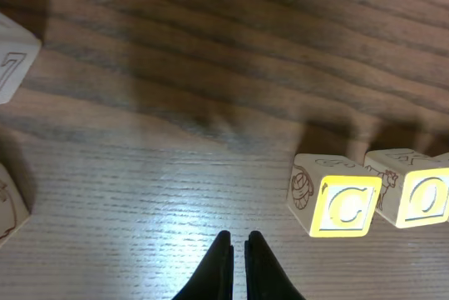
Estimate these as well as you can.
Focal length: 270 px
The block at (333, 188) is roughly 4.0 centimetres across.
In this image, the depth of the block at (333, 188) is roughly 11.5 centimetres.
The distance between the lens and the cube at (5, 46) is 8.4 centimetres.
